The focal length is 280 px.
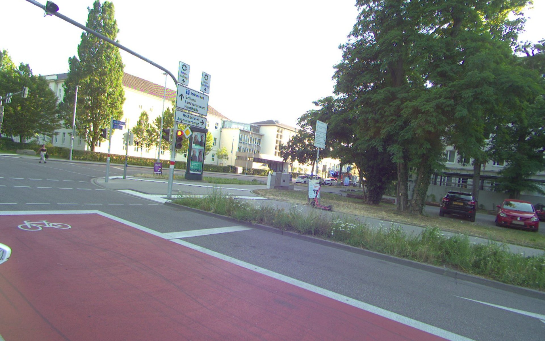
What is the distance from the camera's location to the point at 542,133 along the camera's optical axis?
23688mm

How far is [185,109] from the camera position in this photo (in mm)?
12547

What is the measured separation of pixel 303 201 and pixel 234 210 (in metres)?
6.26

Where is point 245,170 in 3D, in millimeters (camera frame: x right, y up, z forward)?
(-5879, 1628, 59126)

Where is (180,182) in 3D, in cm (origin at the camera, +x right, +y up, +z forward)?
(-728, -33, 2176)

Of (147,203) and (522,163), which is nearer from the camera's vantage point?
(147,203)

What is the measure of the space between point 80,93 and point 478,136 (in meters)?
43.8

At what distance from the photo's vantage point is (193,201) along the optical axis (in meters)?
10.7

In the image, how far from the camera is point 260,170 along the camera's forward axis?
2457 inches

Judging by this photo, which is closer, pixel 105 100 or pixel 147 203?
pixel 147 203

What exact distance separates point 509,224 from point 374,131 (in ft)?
28.3

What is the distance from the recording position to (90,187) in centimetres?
1320

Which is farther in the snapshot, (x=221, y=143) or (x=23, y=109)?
(x=221, y=143)

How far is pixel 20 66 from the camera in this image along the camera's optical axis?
37116mm

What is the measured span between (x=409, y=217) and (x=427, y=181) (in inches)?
96.3

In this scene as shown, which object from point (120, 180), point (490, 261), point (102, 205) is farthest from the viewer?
point (120, 180)

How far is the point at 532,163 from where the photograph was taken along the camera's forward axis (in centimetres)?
2493

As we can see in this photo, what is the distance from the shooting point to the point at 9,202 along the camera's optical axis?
7.37 meters

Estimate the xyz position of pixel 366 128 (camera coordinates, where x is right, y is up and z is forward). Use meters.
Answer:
(5.32, 2.76, 16.15)

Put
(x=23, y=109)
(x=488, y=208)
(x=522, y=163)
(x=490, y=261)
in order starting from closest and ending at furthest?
(x=490, y=261) → (x=522, y=163) → (x=488, y=208) → (x=23, y=109)

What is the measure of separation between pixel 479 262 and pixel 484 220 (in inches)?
595

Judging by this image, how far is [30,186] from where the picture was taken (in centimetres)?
1113

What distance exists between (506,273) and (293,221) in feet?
16.4
